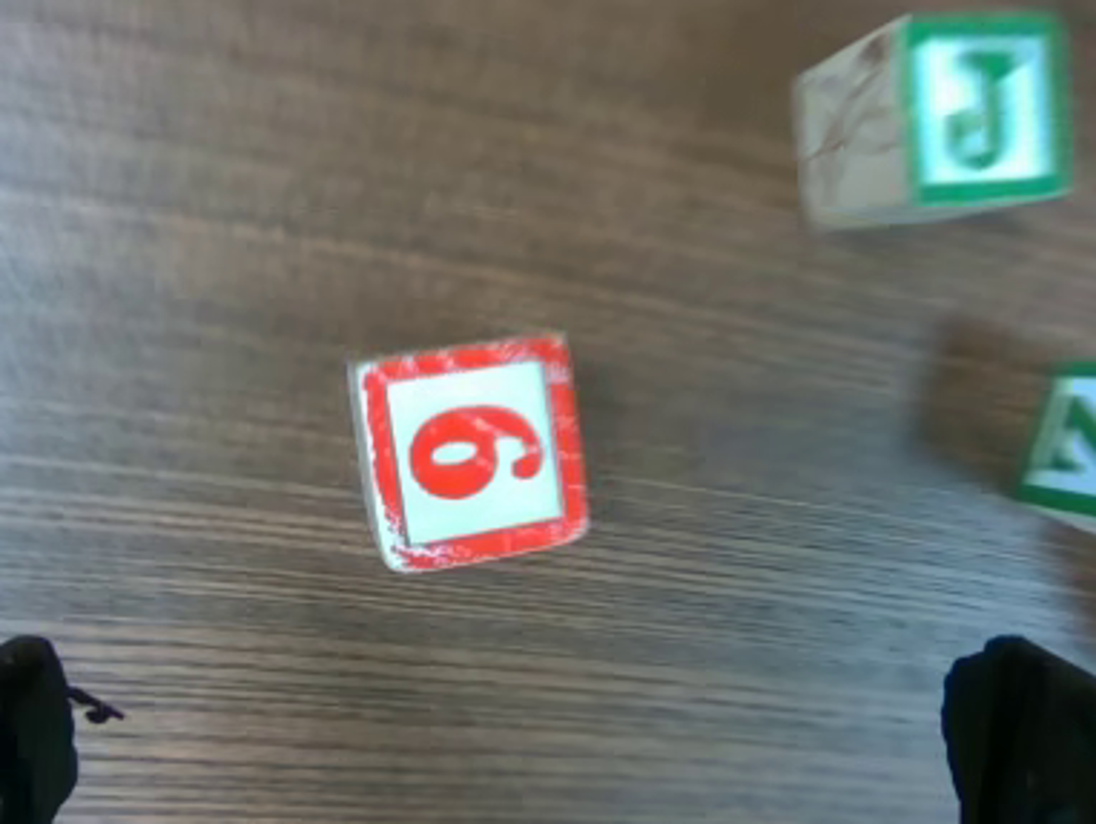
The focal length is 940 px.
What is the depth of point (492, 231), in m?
0.168
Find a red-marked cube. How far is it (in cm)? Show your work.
Location: (469, 414)
Edge pixels: (362, 470), (578, 439)
Apparent size = √((578 − 362)² + (470 − 439)²) = 218 px
Real size ≈ 3.1 cm
Distance from the camera = focal length × real size / apparent size = 940 × 3.1 / 218 = 13.4 cm
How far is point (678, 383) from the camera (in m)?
0.176
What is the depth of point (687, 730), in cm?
17.6
